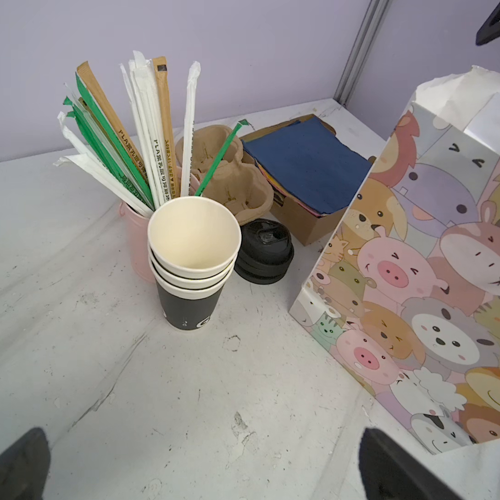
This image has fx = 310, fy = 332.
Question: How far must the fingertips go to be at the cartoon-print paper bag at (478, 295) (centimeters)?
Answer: 23.4

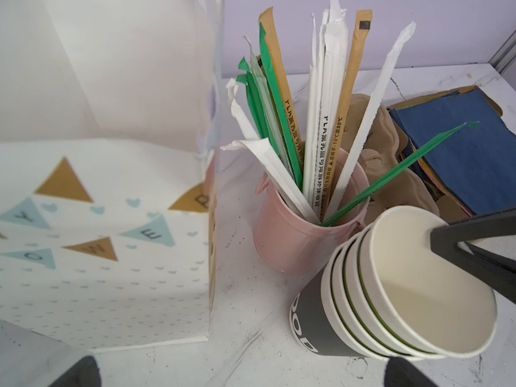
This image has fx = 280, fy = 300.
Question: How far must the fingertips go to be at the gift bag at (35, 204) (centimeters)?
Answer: 7.8

